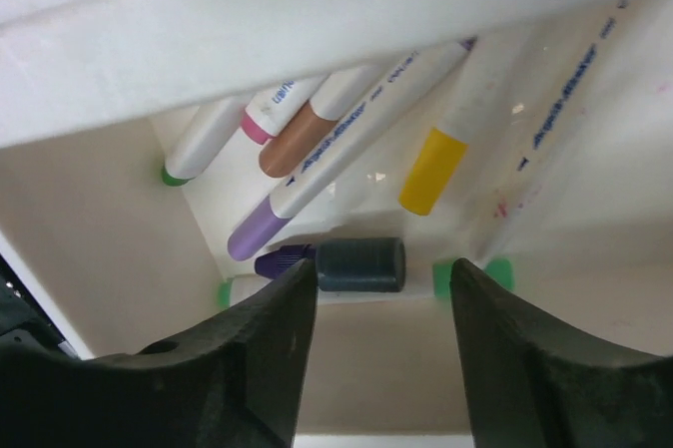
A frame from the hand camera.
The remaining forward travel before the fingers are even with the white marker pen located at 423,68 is 0.038 metres.
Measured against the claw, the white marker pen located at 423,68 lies right.
